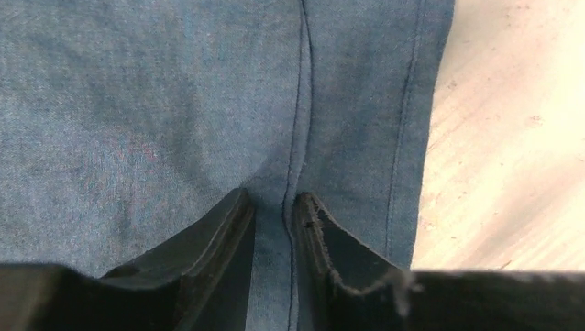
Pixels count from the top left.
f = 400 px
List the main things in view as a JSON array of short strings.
["blue-grey cloth", "black gripper fingers", "light wood-look surface"]

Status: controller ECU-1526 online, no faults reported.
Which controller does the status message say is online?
The controller online is ECU-1526.

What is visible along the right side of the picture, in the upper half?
A pale, wood-look surface

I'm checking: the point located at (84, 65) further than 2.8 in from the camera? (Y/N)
Y

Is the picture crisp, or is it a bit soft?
It is a bit soft, with the parts nearest the camera looking blurry.

